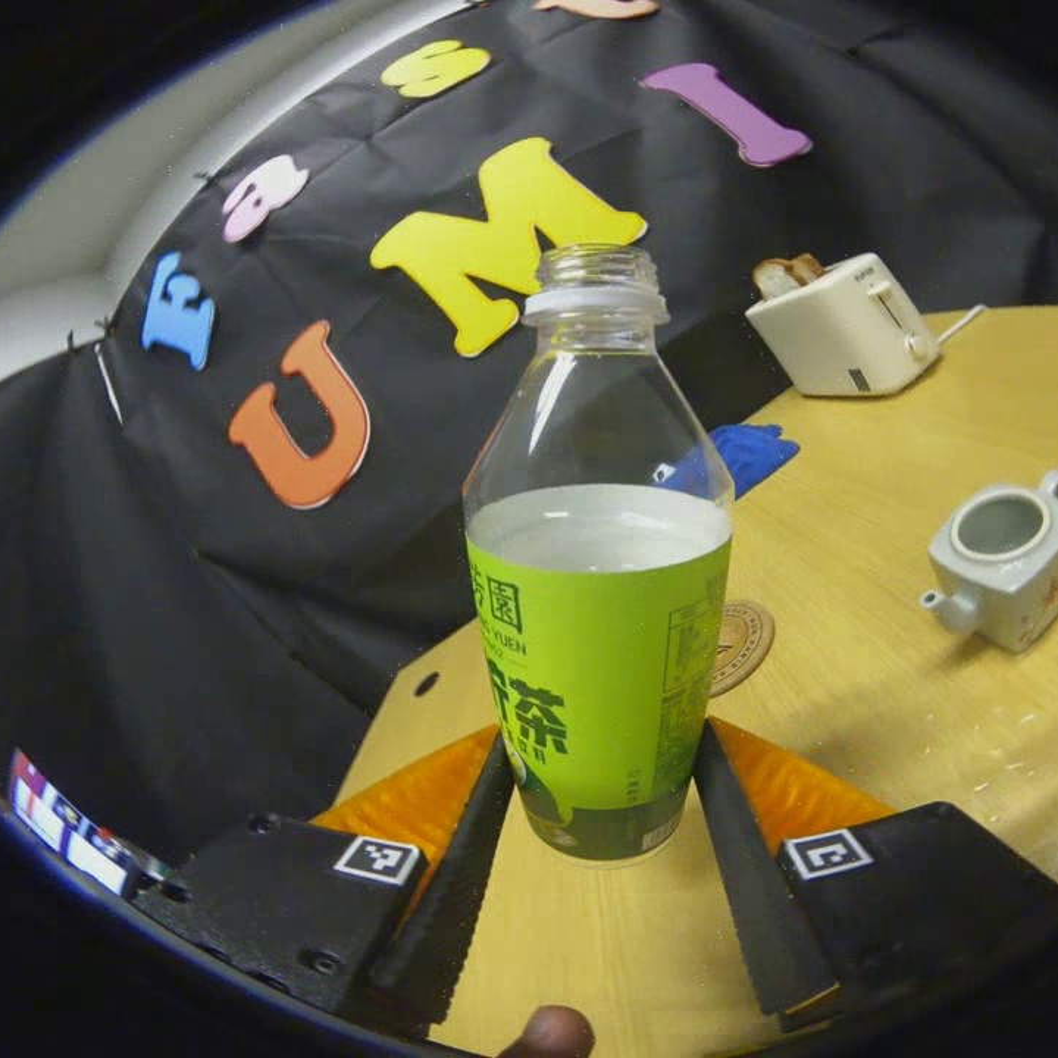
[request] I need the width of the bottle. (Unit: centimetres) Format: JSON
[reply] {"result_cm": 5.3}
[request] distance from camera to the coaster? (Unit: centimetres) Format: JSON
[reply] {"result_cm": 28.7}
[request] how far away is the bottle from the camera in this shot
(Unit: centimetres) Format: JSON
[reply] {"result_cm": 8.5}
